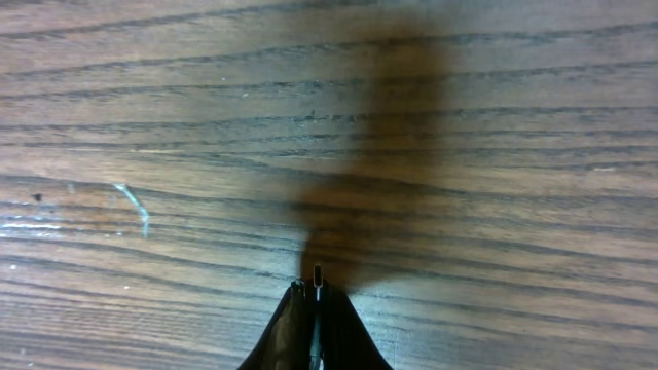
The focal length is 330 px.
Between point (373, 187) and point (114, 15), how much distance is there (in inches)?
3.04

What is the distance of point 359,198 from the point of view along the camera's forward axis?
0.090 metres

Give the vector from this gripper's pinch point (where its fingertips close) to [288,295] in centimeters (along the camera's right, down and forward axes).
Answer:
(-1.0, -0.4, -0.4)

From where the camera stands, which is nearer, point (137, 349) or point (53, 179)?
point (53, 179)

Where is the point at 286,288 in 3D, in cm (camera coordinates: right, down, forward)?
(-1.2, 3.3, 10.4)

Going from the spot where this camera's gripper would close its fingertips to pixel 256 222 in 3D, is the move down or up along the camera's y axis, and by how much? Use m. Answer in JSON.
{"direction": "up", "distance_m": 0.023}

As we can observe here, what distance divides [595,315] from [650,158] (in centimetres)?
4.7

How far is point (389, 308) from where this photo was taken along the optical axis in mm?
102

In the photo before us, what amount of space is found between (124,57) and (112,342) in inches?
4.01

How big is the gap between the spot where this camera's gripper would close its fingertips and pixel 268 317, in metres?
0.025

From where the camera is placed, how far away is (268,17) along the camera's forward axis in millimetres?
77

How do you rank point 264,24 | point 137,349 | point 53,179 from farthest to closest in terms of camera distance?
point 137,349 → point 53,179 → point 264,24

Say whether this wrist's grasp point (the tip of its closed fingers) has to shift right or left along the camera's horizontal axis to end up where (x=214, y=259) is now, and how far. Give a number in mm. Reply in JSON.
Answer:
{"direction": "left", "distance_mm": 34}

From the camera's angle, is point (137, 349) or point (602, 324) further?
point (137, 349)

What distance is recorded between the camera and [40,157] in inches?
3.82

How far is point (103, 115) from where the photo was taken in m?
0.090

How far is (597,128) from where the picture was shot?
7.7 centimetres

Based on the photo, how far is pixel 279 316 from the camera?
0.251 ft

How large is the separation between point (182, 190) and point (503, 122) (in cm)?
8.7

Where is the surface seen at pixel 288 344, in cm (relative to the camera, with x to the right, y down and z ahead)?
(-0.7, 3.1, 6.3)

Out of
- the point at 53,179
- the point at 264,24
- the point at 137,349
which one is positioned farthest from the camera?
the point at 137,349

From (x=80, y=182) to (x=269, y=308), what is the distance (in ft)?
0.227

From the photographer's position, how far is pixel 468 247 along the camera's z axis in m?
0.092

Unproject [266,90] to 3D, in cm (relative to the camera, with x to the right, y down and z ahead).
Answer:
(-1.5, -2.3, 8.3)

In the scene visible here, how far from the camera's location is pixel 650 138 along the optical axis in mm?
77
